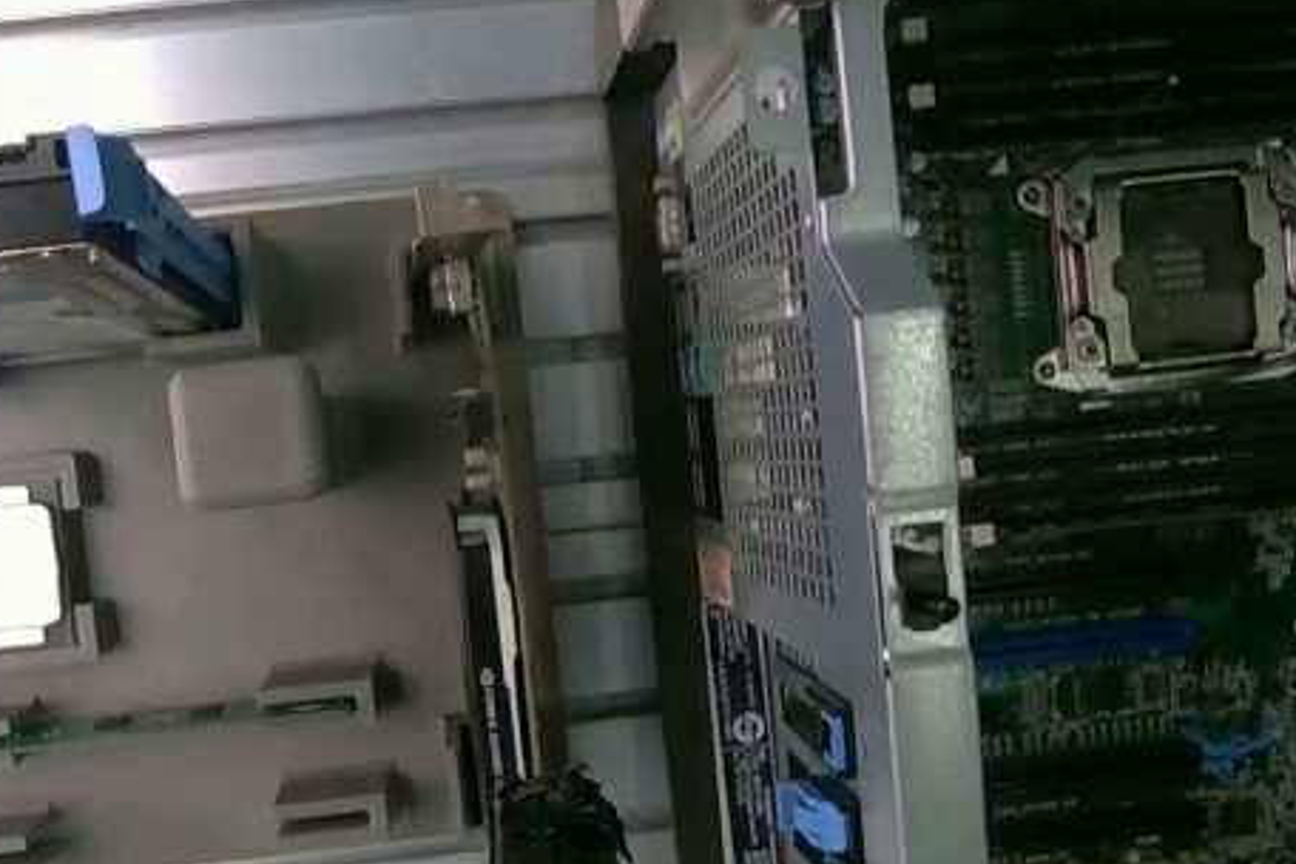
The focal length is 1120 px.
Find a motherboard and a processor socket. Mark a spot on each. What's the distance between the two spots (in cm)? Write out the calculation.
Motherboard: pixel (1158, 183), depth: about 35.3 cm
Processor socket: pixel (1180, 248), depth: about 35.6 cm
Gap across the image: about 2.2 cm
Depth gap = 35.6 - 35.3 = 0.3 cm
Distance = sqrt(gap across the image^2 + depth gap^2) = sqrt(2.2^2 + 0.3^2) = 2.2 cm
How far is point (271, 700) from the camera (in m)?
0.34
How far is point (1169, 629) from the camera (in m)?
0.35
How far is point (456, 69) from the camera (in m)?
0.36
